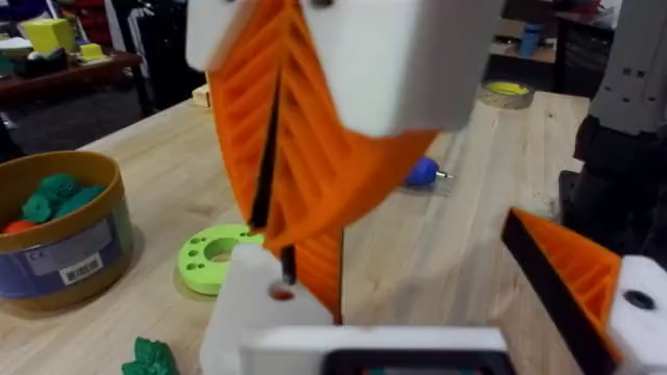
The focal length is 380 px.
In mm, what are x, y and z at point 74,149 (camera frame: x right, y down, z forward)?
(-1656, -271, 2452)

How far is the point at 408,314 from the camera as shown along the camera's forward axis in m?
0.347

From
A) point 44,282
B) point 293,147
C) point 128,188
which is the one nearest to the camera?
point 293,147

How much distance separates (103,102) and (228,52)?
359.9 cm

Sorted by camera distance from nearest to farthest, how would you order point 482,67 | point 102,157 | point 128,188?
point 482,67 → point 102,157 → point 128,188

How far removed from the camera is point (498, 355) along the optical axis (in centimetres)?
9.6

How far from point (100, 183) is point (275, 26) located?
0.362 m

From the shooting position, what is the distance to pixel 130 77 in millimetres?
3534

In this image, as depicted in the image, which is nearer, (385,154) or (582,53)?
(385,154)

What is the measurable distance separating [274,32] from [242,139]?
0.135ft

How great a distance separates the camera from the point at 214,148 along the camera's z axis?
2.005 feet

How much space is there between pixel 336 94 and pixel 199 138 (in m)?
0.599

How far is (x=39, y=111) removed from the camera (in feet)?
9.722

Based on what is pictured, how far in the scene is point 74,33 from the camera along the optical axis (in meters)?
1.458

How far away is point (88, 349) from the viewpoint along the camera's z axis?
31.3 centimetres

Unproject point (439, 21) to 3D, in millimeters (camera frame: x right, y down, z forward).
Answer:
(22, -35, 77)

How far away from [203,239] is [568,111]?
74.6cm

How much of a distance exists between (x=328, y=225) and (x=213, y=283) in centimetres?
27.0

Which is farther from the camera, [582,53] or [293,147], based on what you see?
[582,53]

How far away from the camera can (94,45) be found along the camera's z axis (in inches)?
55.79

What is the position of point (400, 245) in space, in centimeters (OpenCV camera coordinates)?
(7.9, 6.0, 42.6)

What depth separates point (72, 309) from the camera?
13.61 inches

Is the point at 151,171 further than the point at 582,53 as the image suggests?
No
